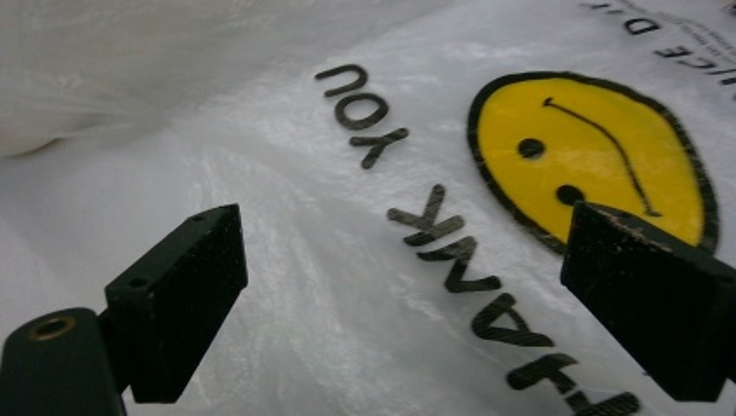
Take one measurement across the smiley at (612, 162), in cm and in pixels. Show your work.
Real span ≈ 10.3 cm
Edges: (476, 162), (700, 162)
Span in pixels = 700 − 476 = 224 px
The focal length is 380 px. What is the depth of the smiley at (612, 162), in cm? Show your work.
Distance = focal length × real span ÷ span in pixels = 380 × 10.3 ÷ 224 = 17.5 cm
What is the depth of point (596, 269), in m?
0.088
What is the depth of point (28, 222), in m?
0.187
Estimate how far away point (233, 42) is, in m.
0.255
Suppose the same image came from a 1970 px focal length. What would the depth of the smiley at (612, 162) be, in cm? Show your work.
Distance = focal length × real span ÷ span in pixels = 1970 × 10.3 ÷ 224 = 90.6 cm
